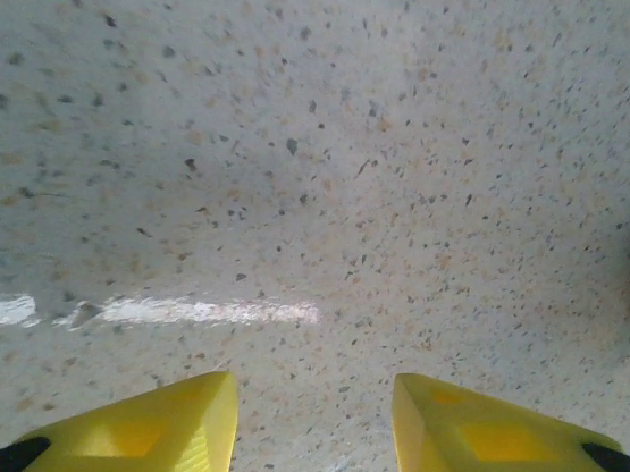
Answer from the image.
Prompt: How much distance separates the camera from pixel (469, 250)? [centimeters] Tell me briefly.
Response: It's roughly 16.8cm from the lens.

Prompt: Say the depth of pixel (504, 327). [centimeters] Tell me briefly.
Response: It's 19.6cm away.

Prompt: Does pixel (56, 106) appear closer to the camera than pixel (143, 447) in this picture? Write 1 for yes and 0 for no.
Response: 0

Prompt: Say how much deeper pixel (451, 195) sits than pixel (269, 84). [centimeters] Tell me briefly.
Response: Depth difference is 4.2cm.

Prompt: Where along the depth axis is pixel (610, 266), counting from the camera? [centimeters] Tell me briefly.
Response: Pixel (610, 266) sits about 22.0cm away.

Prompt: dist pixel (451, 195) to pixel (504, 327)? [centimeters] Tell me briefly.
Response: About 7.8cm apart.

